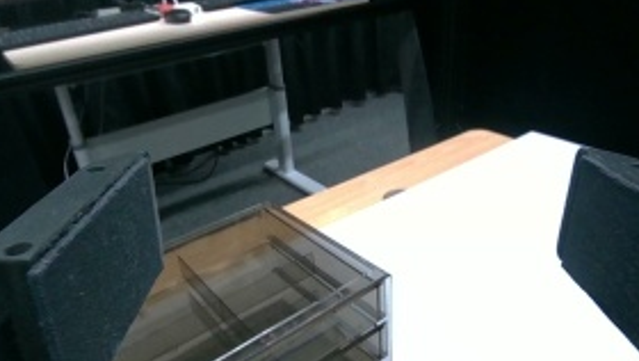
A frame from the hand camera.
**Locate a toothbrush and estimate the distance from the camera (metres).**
The camera can't see the toothbrush from here.

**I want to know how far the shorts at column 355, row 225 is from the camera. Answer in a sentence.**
This photo doesn't show any shorts.

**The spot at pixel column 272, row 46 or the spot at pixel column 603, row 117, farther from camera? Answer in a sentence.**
Measured from the camera, the farther of the spot at pixel column 272, row 46 and the spot at pixel column 603, row 117 is the spot at pixel column 272, row 46.

